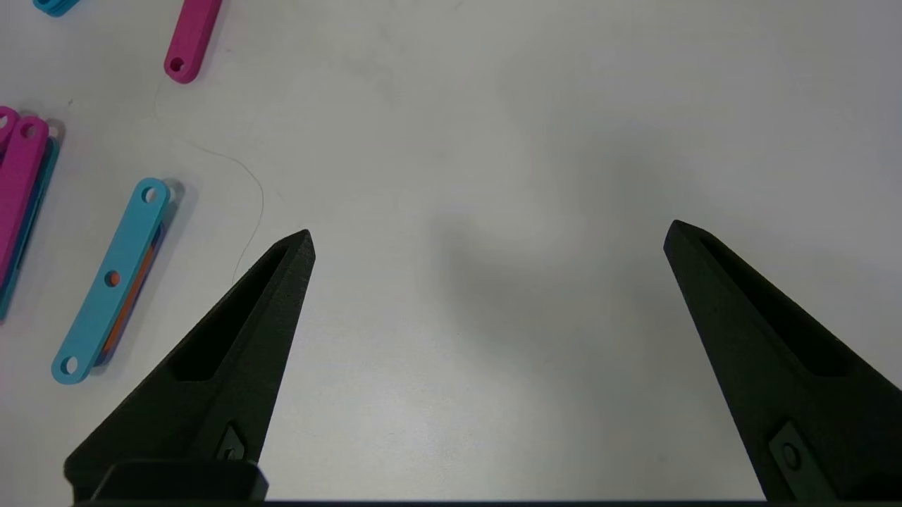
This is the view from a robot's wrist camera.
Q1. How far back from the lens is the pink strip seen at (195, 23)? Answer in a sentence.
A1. The distance from the camera to the pink strip seen at (195, 23) comes out to 27.0 centimetres.

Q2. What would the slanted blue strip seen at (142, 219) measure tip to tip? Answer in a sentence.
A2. At full length, the slanted blue strip seen at (142, 219) measures close to 11.8 centimetres.

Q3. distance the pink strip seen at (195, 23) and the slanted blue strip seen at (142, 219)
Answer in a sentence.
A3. The distance of the pink strip seen at (195, 23) from the slanted blue strip seen at (142, 219) is about 12.1 centimetres.

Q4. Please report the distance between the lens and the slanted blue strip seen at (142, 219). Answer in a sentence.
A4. The z-distance from the camera to the slanted blue strip seen at (142, 219) is 25.1 centimetres.

